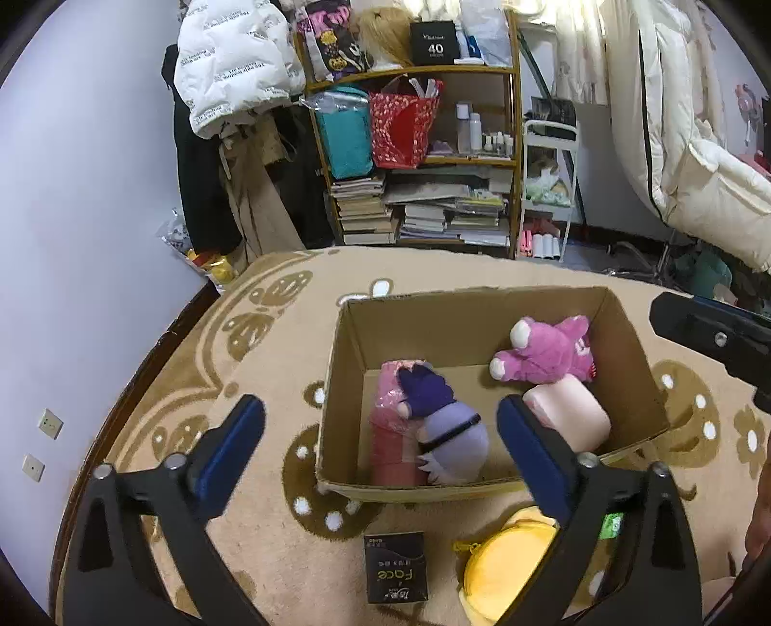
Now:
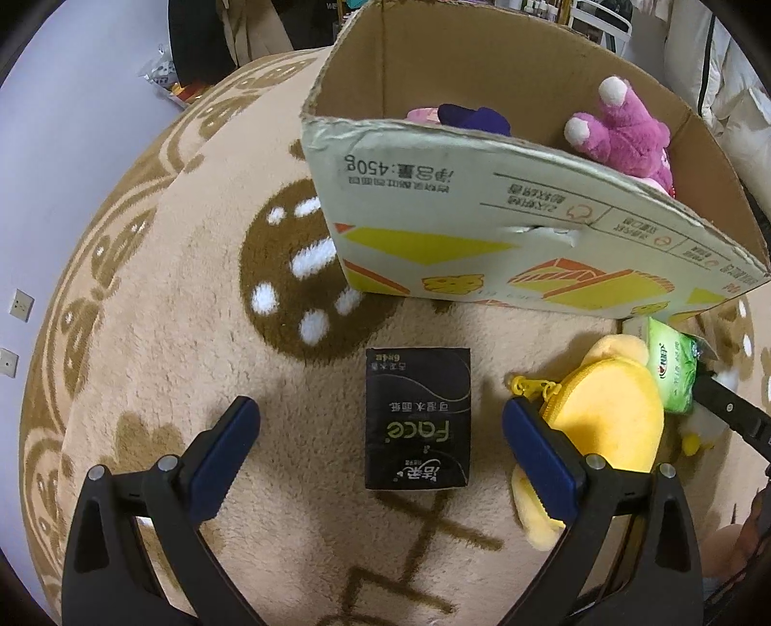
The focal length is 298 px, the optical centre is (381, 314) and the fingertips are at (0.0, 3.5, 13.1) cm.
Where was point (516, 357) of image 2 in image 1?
[459, 529]
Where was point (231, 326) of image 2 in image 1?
[281, 519]
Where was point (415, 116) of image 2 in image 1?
[385, 370]
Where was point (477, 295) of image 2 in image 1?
[433, 497]
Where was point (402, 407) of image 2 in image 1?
[385, 564]
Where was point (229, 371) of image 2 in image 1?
[283, 545]
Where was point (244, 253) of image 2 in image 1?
[284, 474]
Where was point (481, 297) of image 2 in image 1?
[435, 498]
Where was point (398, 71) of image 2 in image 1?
[369, 343]
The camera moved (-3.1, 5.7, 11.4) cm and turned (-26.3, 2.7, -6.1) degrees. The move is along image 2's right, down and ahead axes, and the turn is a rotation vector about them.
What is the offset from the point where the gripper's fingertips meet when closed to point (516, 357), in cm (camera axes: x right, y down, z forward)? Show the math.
Match in image 1: (459, 529)
Lens distortion: large, but it has little effect on this depth
With the camera's turn undone = (459, 529) rotated by (26.3, -2.7, 6.1) degrees = (419, 368)
Disparity in x = 419 - 516 = -97 px
Pixels from centre = 419 - 381 = 38 px
Depth = (focal length * move right - pixels from centre * move ahead) / disparity = (298 * (-3.1) - 38 * 11.4) / (-97) = (-923.8 - 433.2) / (-97) = -1357 / (-97) = 14.0 cm
Right of the camera ~ 6.9 cm
Down from the camera ~ 2.2 cm
Offset = (right, down, depth) - fingertips = (6.9, 2.2, 14.0) - (0.0, 3.5, 13.1) = (6.9, -1.3, 0.9) cm
Between the fingers? no
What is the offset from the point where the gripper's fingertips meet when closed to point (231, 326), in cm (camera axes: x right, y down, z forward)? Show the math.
Match in image 1: (281, 519)
Lens distortion: too large to triangulate
Estimated depth ~ 15.3 cm
Right of the camera ~ -8.5 cm
Down from the camera ~ 0.7 cm
Offset = (right, down, depth) - fingertips = (-8.5, 0.7, 15.3) - (0.0, 3.5, 13.1) = (-8.5, -2.8, 2.2) cm
Between the fingers? no
